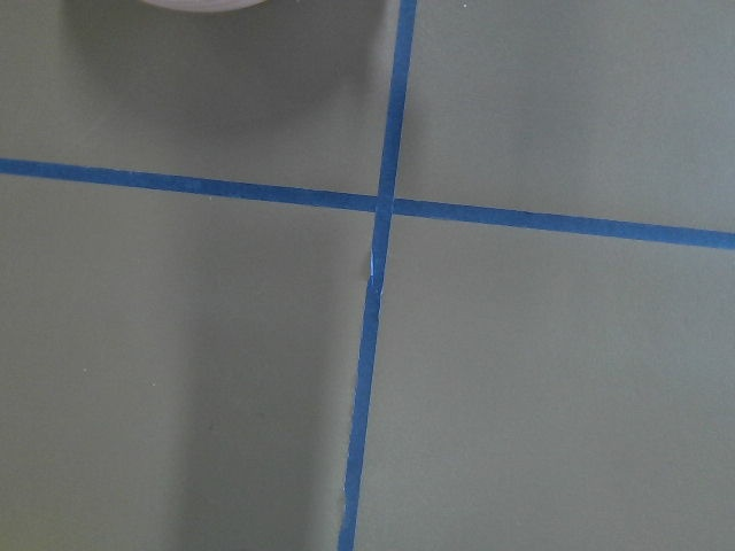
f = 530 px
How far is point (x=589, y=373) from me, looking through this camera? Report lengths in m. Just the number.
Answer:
0.319
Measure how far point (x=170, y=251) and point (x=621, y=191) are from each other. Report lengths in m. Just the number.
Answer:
0.277
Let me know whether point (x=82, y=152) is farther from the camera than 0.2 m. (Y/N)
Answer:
Y.
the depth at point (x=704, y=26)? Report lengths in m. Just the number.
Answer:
0.312
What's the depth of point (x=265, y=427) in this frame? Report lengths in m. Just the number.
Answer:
0.329
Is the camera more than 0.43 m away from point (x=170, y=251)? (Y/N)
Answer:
N.
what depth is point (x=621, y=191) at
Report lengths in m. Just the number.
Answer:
0.316
